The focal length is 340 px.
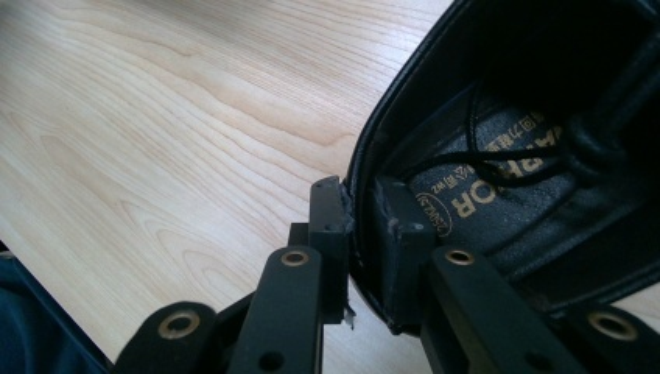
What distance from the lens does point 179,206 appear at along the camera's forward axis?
0.799ft

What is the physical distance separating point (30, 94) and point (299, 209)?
0.31 meters

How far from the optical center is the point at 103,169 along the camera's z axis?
10.97 inches

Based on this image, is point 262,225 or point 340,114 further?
point 262,225

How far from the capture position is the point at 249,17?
0.708 feet

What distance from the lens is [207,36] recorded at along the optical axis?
0.23 m

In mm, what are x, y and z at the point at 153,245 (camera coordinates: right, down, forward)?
(-134, 45, 256)

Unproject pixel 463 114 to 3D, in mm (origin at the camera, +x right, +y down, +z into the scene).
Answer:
(50, -27, 127)

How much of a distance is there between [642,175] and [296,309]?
120mm

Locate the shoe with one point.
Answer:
(545, 156)

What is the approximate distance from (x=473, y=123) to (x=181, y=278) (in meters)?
0.22

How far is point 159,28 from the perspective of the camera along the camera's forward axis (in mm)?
249

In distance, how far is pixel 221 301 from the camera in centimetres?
23.0

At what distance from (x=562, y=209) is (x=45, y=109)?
404 mm

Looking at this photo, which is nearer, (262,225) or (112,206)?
(262,225)

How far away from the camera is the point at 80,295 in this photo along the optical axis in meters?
0.30

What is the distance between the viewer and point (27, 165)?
0.33m
